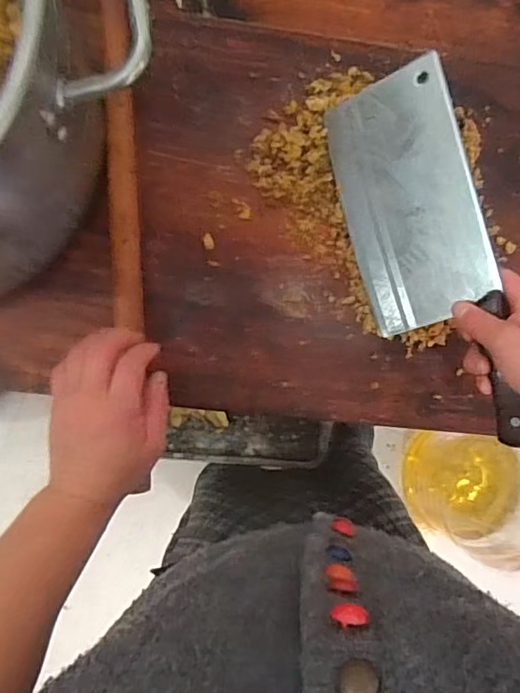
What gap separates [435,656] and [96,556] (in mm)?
1124

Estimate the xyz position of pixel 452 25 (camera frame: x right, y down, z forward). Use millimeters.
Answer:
(200, -333, 530)

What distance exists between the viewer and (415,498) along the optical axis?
115.7 centimetres

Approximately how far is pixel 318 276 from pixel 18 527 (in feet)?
1.048

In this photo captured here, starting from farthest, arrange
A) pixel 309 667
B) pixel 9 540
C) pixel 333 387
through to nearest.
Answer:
pixel 333 387 > pixel 9 540 > pixel 309 667

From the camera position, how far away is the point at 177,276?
50.7 centimetres

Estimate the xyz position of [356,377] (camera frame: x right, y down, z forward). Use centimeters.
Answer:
(9.4, 2.9, 50.5)

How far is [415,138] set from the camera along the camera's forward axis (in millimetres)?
437

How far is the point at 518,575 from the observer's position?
2.916ft

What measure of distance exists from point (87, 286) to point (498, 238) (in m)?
0.402

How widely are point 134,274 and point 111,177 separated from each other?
8.8cm

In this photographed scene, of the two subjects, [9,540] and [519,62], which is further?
[519,62]

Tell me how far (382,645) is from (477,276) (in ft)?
1.009

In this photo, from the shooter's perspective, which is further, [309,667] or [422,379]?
[422,379]

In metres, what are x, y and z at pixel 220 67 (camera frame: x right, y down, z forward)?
(-0.038, -0.274, 0.520)

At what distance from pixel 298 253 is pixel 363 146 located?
0.113 metres

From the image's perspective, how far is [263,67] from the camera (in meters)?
0.521

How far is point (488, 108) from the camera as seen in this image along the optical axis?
51.7 centimetres

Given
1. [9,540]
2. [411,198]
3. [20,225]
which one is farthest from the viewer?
[411,198]

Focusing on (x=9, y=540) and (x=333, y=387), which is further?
(x=333, y=387)

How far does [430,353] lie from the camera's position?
507 mm

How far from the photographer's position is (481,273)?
41.5cm

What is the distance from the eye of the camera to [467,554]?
3.265ft
